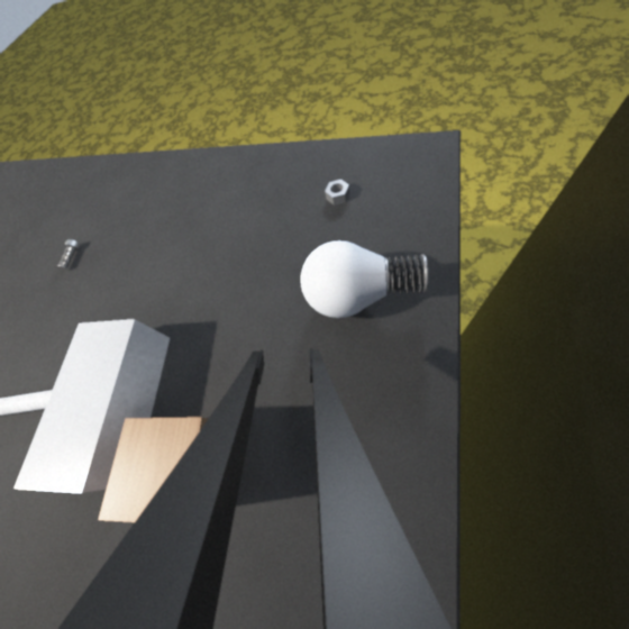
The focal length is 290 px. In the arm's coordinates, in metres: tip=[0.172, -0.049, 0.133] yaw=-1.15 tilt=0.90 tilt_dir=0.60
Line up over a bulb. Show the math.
Bulb: at (357, 277)
Spot straight below the gripper: (316, 385)
Gap right in the picture ≈ 0.038 m
Gap up in the picture ≈ 0.055 m
Picture right, in the arm's axes = (cos(yaw), sin(yaw)) = (cos(-1.15), sin(-1.15)) = (0.408, -0.913)
Picture up, in the arm's axes = (-sin(yaw), cos(yaw)) = (0.913, 0.408)
Move = gap right * picture right + gap up * picture up = 0.038 * (0.408, -0.913) + 0.055 * (0.913, 0.408) = (0.066, -0.012) m
New position = tip + move = (0.172, -0.049) + (0.066, -0.012) = (0.238, -0.061) m
Length of the move = sqrt(0.066^2 + (-0.012)^2) = 0.067 m
Lined up to begin with (within 0.02 m)? 0.067 >= 0.02, so no
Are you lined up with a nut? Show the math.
Nut: at (336, 188)
Spot straight below the gripper: (316, 385)
Gap right in the picture ≈ 0.028 m
Gap up in the picture ≈ 0.182 m
Picture right, in the arm's axes = (cos(yaw), sin(yaw)) = (cos(-1.15), sin(-1.15)) = (0.408, -0.913)
Picture up, in the arm's axes = (-sin(yaw), cos(yaw)) = (0.913, 0.408)
Move = gap right * picture right + gap up * picture up = 0.028 * (0.408, -0.913) + 0.182 * (0.913, 0.408) = (0.178, 0.049) m
New position = tip + move = (0.172, -0.049) + (0.178, 0.049) = (0.350, 0.000) m
Length of the move = sqrt(0.178^2 + 0.049^2) = 0.185 m
Lined up (within 0.02 m)? 0.185 >= 0.02, so no
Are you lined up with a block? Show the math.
Block: at (94, 406)
Spot straight below the gripper: (316, 385)
Gap right in the picture ≈ -0.139 m
Gap up in the picture ≈ -0.009 m
Picture right, in the arm's axes = (cos(yaw), sin(yaw)) = (cos(-1.15), sin(-1.15)) = (0.408, -0.913)
Picture up, in the arm's axes = (-sin(yaw), cos(yaw)) = (0.913, 0.408)
Move = gap right * picture right + gap up * picture up = -0.139 * (0.408, -0.913) + (-0.009) * (0.913, 0.408) = (-0.065, 0.123) m
New position = tip + move = (0.172, -0.049) + (-0.065, 0.123) = (0.107, 0.074) m
Length of the move = sqrt((-0.065)^2 + 0.123^2) = 0.139 m
Lined up (within 0.02 m)? 0.139 >= 0.02, so no
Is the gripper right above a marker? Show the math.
Marker: at (25, 402)
Spot straight below the gripper: (316, 385)
Gap right in the picture ≈ -0.236 m
Gap up in the picture ≈ 0.002 m
Picture right, in the arm's axes = (cos(yaw), sin(yaw)) = (cos(-1.15), sin(-1.15)) = (0.408, -0.913)
Picture up, in the arm's axes = (-sin(yaw), cos(yaw)) = (0.913, 0.408)
Move = gap right * picture right + gap up * picture up = -0.236 * (0.408, -0.913) + 0.002 * (0.913, 0.408) = (-0.094, 0.216) m
New position = tip + move = (0.172, -0.049) + (-0.094, 0.216) = (0.078, 0.167) m
Length of the move = sqrt((-0.094)^2 + 0.216^2) = 0.236 m
Lined up (within 0.02 m)? 0.236 >= 0.02, so no
